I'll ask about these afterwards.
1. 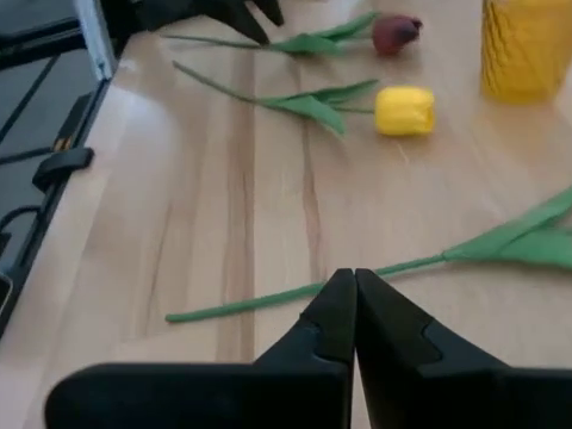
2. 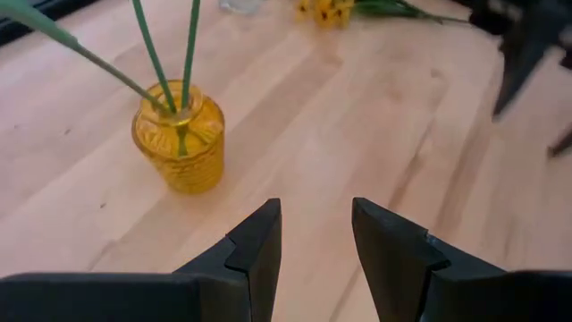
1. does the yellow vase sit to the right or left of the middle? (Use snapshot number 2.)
left
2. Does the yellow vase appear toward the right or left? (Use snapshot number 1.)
right
